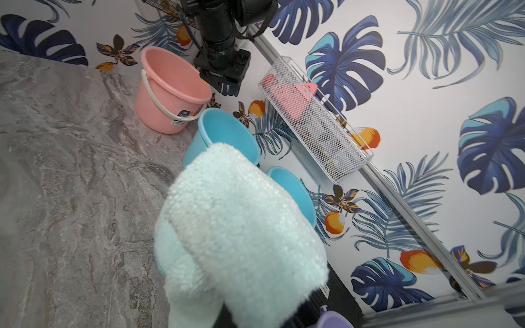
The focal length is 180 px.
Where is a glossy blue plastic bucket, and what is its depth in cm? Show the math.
Position in the image: (281, 175)
Endpoints: (273, 166), (315, 214)
Apparent size = sqrt((315 - 273)**2 + (214 - 166)**2) = 64 px
Physical size ~ 20.5 cm
Depth = focal length * physical size / apparent size = 180 * 20.5 / 64 = 57.7 cm
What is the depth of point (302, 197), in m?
0.652
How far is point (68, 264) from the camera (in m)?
0.319
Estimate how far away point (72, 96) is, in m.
0.508
